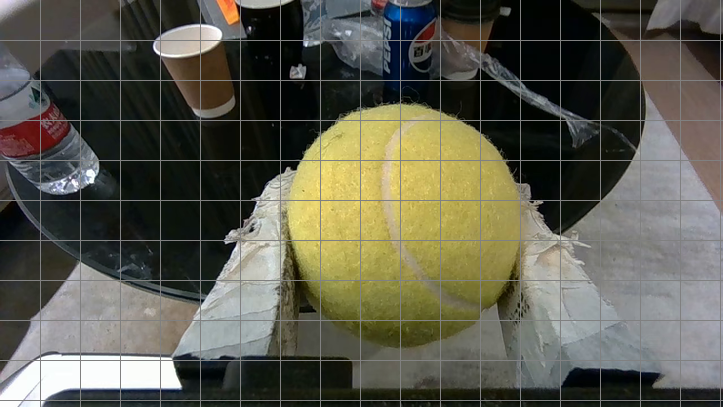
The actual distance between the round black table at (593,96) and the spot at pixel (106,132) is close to 65.2 cm.
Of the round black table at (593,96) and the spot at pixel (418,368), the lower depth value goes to the round black table at (593,96).
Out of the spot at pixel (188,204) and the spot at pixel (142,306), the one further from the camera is the spot at pixel (142,306).
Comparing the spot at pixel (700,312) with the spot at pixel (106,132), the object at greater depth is the spot at pixel (700,312).
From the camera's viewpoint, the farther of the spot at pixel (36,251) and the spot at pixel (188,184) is the spot at pixel (36,251).
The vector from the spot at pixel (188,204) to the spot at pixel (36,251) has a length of 79.9 cm.
